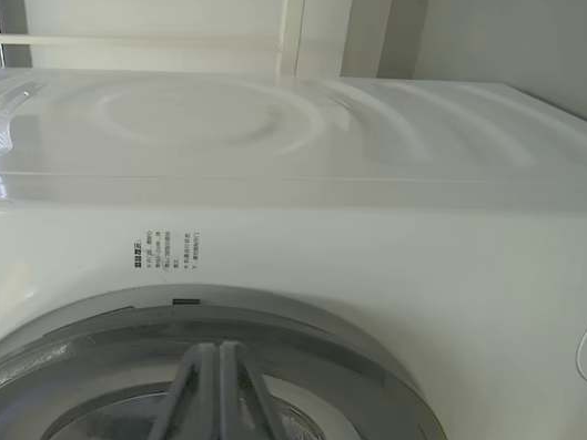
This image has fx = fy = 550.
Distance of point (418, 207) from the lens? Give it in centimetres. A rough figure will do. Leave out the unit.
37
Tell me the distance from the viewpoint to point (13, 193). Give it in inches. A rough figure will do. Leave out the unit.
13
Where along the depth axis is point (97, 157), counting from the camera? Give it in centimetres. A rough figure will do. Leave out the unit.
39
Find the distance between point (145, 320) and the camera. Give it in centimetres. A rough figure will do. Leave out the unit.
34
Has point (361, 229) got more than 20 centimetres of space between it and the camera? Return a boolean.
true
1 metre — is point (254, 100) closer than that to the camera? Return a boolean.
true
